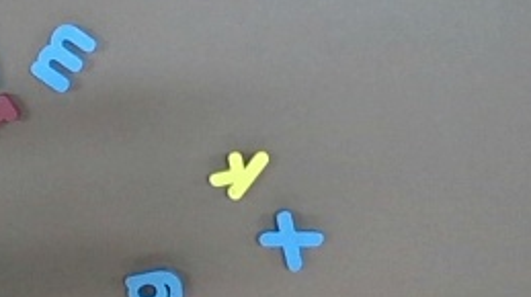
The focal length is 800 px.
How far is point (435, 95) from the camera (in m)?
0.464
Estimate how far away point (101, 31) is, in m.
0.454
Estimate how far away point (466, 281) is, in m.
0.488
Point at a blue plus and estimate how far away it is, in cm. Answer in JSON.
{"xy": [294, 240], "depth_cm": 47.4}
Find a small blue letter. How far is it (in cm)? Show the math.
Position in the image: (152, 287)
Edge pixels: (128, 290), (183, 290)
Apparent size = 183 - 128 = 55 px
Physical size ≈ 3.3 cm
Depth = focal length * physical size / apparent size = 800 * 3.3 / 55 = 48.0 cm
